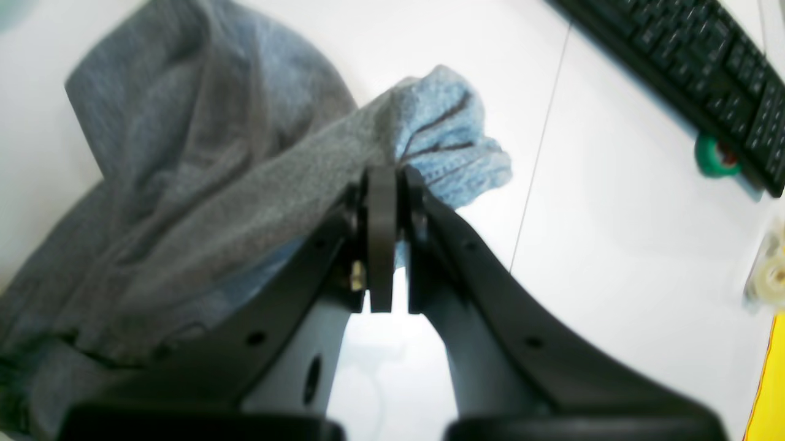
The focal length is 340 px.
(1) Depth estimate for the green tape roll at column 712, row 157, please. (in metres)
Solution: 0.337
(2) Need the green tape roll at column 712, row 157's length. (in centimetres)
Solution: 5.0
